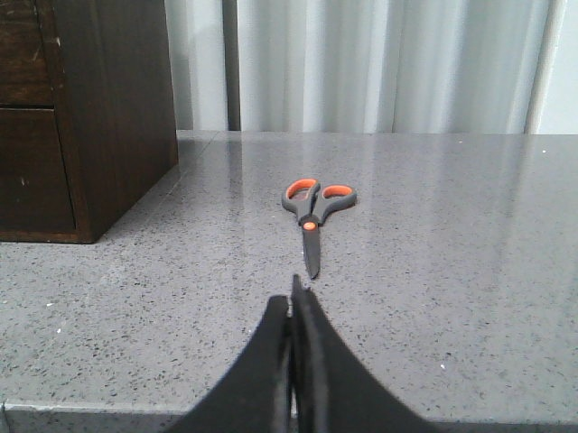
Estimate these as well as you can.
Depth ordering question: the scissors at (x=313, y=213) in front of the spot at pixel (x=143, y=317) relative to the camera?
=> nope
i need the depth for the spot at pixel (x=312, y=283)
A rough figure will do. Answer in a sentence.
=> Relative to the camera, the spot at pixel (x=312, y=283) sits at a depth of 32 cm.
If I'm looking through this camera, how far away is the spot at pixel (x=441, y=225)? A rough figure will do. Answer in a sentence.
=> The camera sees the spot at pixel (x=441, y=225) at a depth of 42 cm.
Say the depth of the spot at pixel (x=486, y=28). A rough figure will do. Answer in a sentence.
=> The spot at pixel (x=486, y=28) lies at roughly 72 cm from the camera.
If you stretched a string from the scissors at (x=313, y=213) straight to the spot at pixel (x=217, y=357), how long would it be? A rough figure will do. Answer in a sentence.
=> The real-world distance between the scissors at (x=313, y=213) and the spot at pixel (x=217, y=357) is approximately 21 cm.
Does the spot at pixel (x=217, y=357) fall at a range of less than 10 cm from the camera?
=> nope
